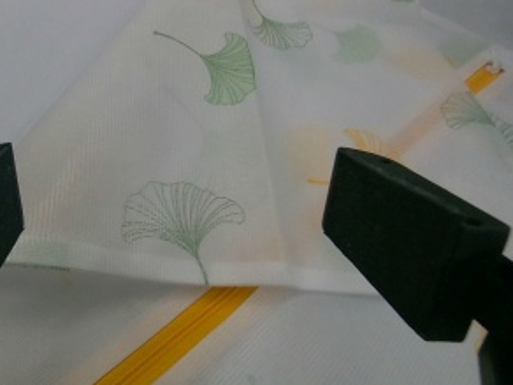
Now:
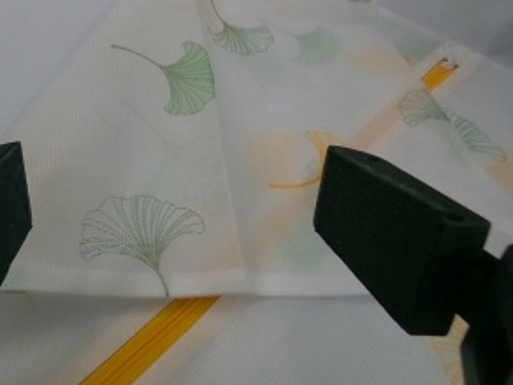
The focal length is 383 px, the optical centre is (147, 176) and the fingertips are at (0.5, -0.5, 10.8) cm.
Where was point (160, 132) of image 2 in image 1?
[201, 121]
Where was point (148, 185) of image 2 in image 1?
[188, 173]
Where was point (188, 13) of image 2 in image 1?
[229, 4]
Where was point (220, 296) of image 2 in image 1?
[258, 287]
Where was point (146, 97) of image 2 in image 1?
[187, 86]
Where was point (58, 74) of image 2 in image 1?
[100, 59]
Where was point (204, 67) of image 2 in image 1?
[245, 59]
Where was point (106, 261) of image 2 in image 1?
[146, 244]
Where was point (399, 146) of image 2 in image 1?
[440, 149]
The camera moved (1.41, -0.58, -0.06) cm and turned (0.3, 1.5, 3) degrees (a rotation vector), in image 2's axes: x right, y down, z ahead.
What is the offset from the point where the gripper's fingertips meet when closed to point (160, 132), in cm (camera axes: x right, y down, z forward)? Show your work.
Match in image 1: (201, 121)
Lens distortion: small
With the camera's turn undone = (201, 121) rotated by (-0.3, -1.5, -3) degrees = (188, 121)
Parallax in x = 188 - 160 = 28 px
Pixels from centre = 188 - 147 = 41 px
Depth = (focal length · move right - pixels from centre · move ahead) / parallax = (383 · 1.41 - 41 · (-0.06)) / 28 = (540.03 - (-2.46)) / 28 = 542.49 / 28 = 19.4 cm
Right of the camera = (x - centre x) · depth / focal length = (160 - 147) · 19.4 / 383 = 0.7 cm
Down from the camera = (y - centre y) · depth / focal length = (132 - 176) · 19.4 / 383 = -2.2 cm
Offset = (right, down, depth) - fingertips = (0.7, -2.2, 19.4) - (0.5, -0.5, 10.8) = (0.2, -1.7, 8.6) cm
Between the fingers? no
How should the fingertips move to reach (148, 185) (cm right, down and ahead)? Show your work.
Match in image 1: (188, 173)
Lens distortion: small
With the camera's turn undone = (188, 173) rotated by (-0.3, -1.5, -3) degrees = (178, 173)
Parallax in x = 178 - 148 = 30 px
Pixels from centre = 178 - 147 = 31 px
Depth = (focal length · move right - pixels from centre · move ahead) / parallax = (383 · 1.41 - 31 · (-0.06)) / 30 = (540.03 - (-1.86)) / 30 = 541.89 / 30 = 18.1 cm
Right of the camera = (x - centre x) · depth / focal length = (148 - 147) · 18.1 / 383 = 0.0 cm
Down from the camera = (y - centre y) · depth / focal length = (185 - 176) · 18.1 / 383 = 0.4 cm
Offset = (right, down, depth) - fingertips = (0.0, 0.4, 18.1) - (0.5, -0.5, 10.8) = (-0.5, 0.9, 7.3) cm
Between the fingers? no
